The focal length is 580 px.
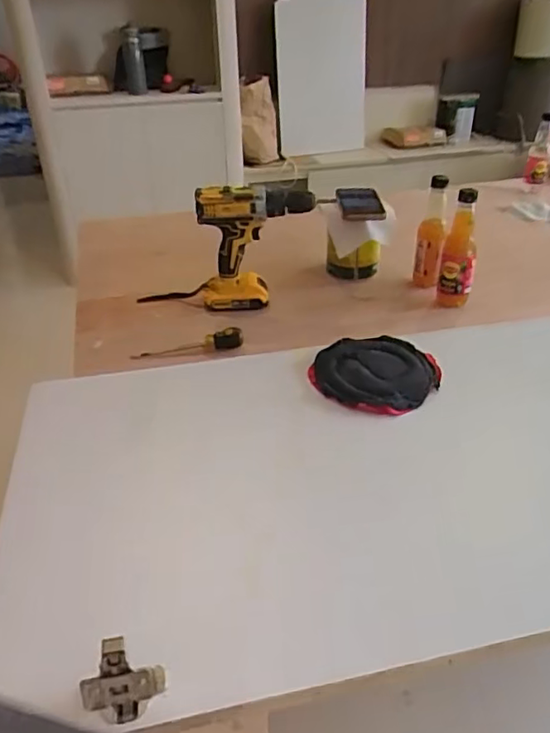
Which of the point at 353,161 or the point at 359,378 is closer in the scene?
the point at 359,378

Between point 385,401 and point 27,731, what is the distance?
0.515 m

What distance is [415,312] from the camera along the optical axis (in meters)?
1.014

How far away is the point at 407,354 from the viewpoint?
0.815 metres

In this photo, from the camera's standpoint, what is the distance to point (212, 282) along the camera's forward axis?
0.998m

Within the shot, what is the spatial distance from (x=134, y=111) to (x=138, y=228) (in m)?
1.477

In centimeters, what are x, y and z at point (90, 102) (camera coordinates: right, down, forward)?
(-82.6, -118.4, 259.7)

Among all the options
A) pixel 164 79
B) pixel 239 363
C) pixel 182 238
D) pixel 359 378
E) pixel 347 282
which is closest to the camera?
pixel 359 378

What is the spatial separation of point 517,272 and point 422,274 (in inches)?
9.40

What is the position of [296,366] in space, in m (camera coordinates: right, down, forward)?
(0.030, 0.000, 0.819)

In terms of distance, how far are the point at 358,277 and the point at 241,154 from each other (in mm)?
1880

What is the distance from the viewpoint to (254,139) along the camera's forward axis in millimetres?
2750

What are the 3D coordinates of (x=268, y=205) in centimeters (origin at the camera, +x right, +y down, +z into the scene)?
(-1.0, -25.6, 92.5)

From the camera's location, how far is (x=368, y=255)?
1064 mm

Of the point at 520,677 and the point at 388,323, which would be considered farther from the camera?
the point at 520,677

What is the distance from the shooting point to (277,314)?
39.88 inches

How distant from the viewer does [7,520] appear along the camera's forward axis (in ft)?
2.765

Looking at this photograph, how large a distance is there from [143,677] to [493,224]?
1239 mm

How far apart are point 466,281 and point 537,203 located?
25.06 inches

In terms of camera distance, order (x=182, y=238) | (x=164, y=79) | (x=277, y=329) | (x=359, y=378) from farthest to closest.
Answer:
(x=164, y=79) → (x=182, y=238) → (x=277, y=329) → (x=359, y=378)

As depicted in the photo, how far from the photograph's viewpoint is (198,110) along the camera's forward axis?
2632 millimetres

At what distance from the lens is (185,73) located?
2.636 m

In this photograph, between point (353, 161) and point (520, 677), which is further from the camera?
point (353, 161)
